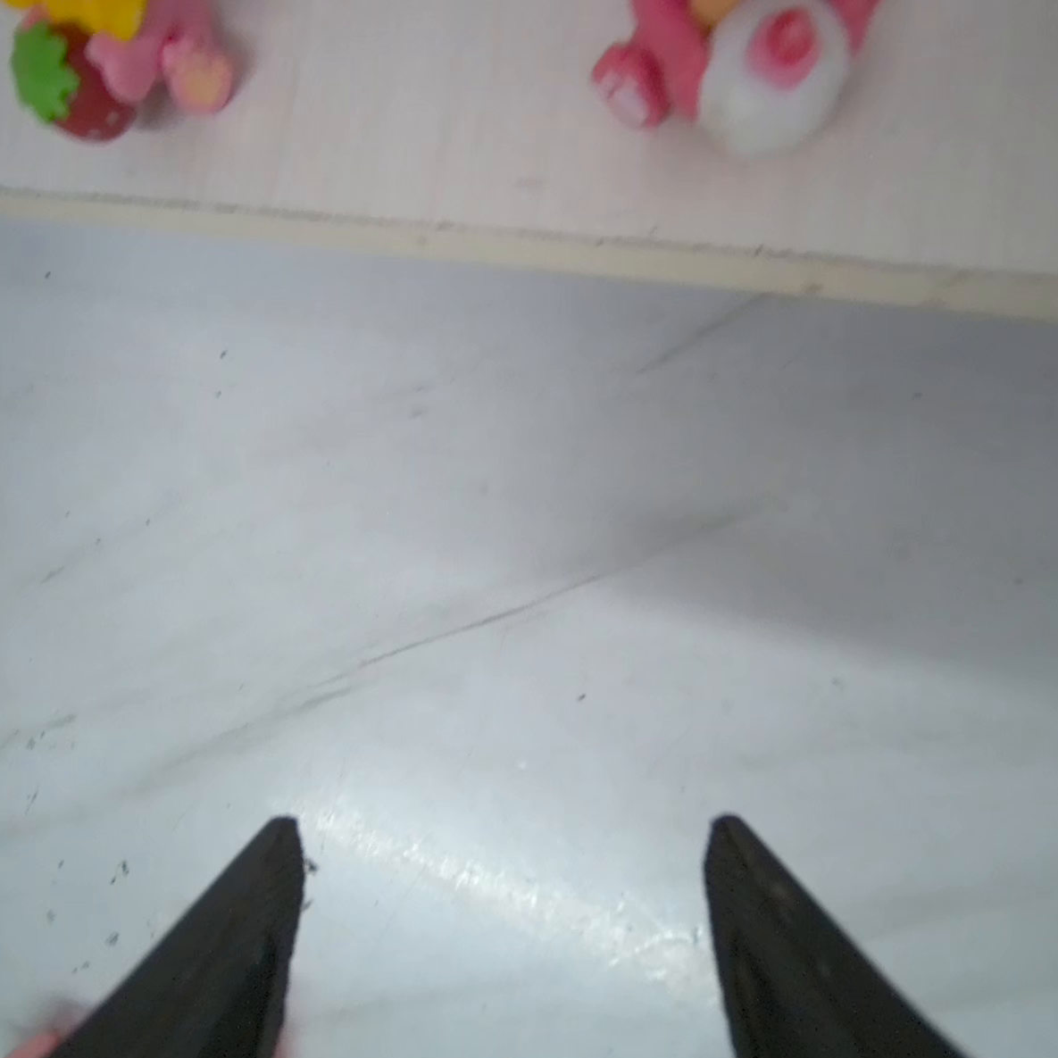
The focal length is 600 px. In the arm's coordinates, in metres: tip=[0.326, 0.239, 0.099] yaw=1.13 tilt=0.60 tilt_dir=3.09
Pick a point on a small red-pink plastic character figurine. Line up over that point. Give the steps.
Small red-pink plastic character figurine: pixel (745, 64)
Where the gripper would land: (578, 720)
Error right in the picture: about 0.038 m
Error up in the picture: about 0.116 m
Picture right, in the arm's axes = (cos(yaw), sin(yaw)) = (cos(1.13), sin(1.13)) = (0.427, 0.904)
Picture up, in the arm's axes = (-sin(yaw), cos(yaw)) = (-0.904, 0.427)
Move = error right * picture right + error up * picture up = 0.038 * (0.427, 0.904) + 0.116 * (-0.904, 0.427) = (-0.089, 0.084) m
New position = tip + move = (0.326, 0.239) + (-0.089, 0.084) = (0.237, 0.323) m
Length of the move = sqrt((-0.089)^2 + 0.084^2) = 0.122 m
Lined up to begin with (within 0.02 m)? 0.122 >= 0.02, so no
